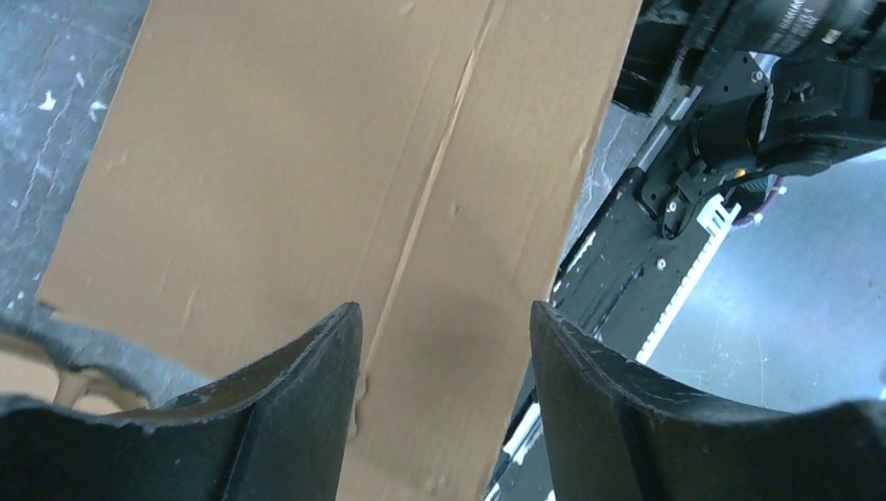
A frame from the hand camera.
Operator: Could you work out how far sideways the hand needs to shift to line up with the cardboard at column 343, row 150?
A) 4.2 cm to the right
B) 4.2 cm to the left
Robot: B) 4.2 cm to the left
Operator: How much does the wrist need to advance for the fingertips to be even with the cardboard at column 343, row 150?
A) 14.7 cm
B) 7.2 cm
Robot: B) 7.2 cm
